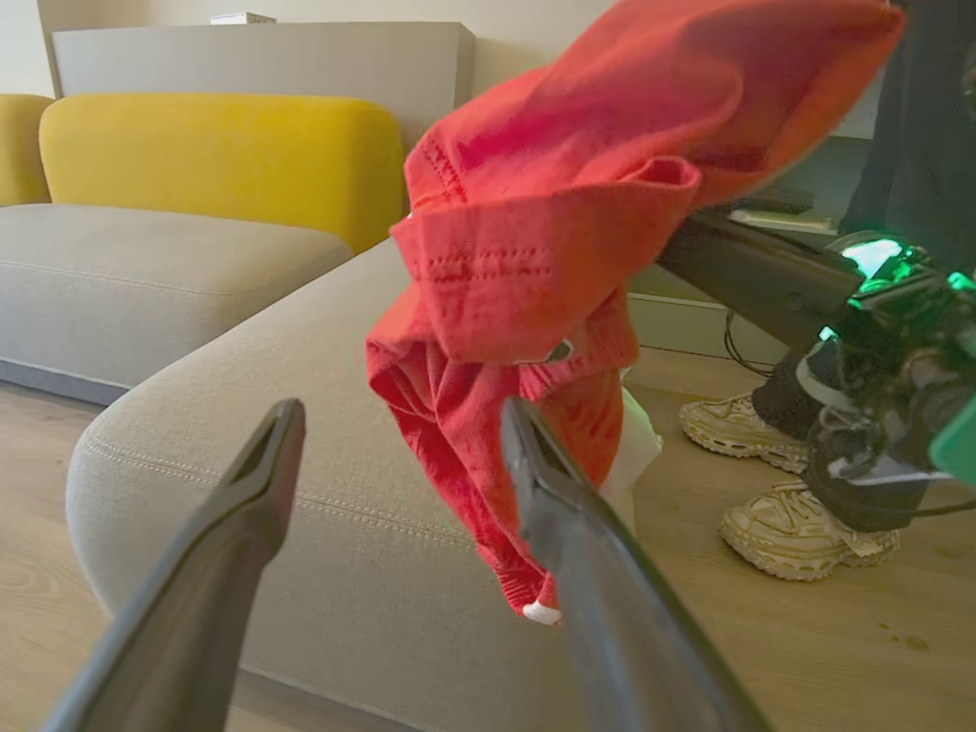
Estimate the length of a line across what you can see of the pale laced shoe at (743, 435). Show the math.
Actual size ≈ 12.1 cm
Edge pixels: (737, 457), (752, 403)
Size in the image = √((752 - 737)² + (457 - 403)²) = 56 px
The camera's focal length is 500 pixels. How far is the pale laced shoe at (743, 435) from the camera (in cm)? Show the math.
Depth = focal length · actual size / size in the image = 500 · 12.1 / 56 = 108.0 cm
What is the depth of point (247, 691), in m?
0.595
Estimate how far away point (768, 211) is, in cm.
135.6
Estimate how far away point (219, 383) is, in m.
0.535
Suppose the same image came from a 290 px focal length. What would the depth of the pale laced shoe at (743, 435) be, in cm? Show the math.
Depth = focal length · actual size / size in the image = 290 · 12.1 / 56 = 62.7 cm
